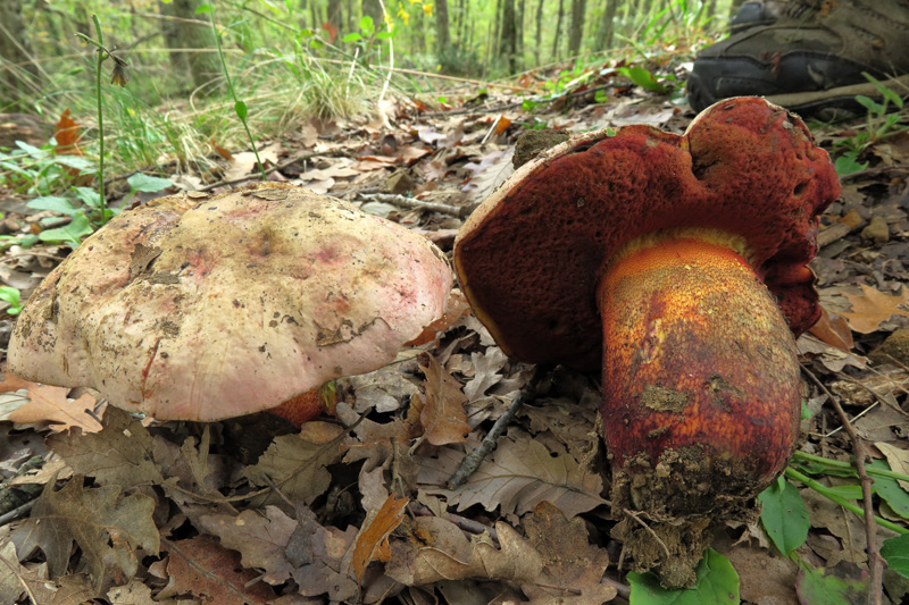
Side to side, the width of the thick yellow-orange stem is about 5.9 centimetres.
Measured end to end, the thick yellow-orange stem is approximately 10.7 centimetres.
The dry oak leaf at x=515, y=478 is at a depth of 23.9 centimetres.
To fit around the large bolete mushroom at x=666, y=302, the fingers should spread 15.2 centimetres.
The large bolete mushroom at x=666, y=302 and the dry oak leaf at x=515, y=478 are 9.0 centimetres apart.
